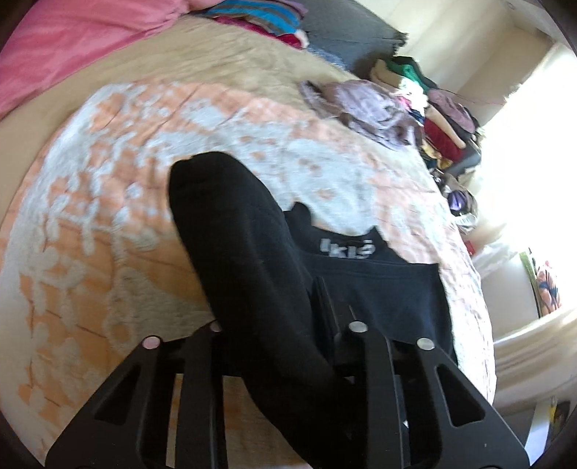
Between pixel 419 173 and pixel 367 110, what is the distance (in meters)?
0.29

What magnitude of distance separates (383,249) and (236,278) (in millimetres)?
262

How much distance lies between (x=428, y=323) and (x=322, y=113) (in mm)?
497

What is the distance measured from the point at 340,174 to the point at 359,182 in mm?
43

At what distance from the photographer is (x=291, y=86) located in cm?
53.7

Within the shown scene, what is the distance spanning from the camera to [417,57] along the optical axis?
54.66 inches

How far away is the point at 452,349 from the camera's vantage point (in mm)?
250

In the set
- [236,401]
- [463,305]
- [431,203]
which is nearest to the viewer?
[236,401]

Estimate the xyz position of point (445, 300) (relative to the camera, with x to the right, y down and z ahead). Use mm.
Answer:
(253, 108, 288)

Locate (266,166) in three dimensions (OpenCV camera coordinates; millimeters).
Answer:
(-29, -89, 283)

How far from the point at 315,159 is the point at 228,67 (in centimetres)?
36.6

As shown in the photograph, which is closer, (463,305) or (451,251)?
(463,305)

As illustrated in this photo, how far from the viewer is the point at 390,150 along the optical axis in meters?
0.64

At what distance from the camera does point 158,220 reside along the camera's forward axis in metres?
0.18

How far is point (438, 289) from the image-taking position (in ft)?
0.99

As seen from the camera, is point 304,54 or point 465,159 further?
point 465,159

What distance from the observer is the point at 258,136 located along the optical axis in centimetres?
31.2

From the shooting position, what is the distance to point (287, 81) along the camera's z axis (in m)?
0.56

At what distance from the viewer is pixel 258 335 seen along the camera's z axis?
0.232ft

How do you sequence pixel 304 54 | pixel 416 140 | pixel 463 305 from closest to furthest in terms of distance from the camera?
pixel 463 305
pixel 416 140
pixel 304 54

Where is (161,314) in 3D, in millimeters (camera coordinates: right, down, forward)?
(-95, 61, 143)

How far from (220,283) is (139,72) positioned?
0.48 meters
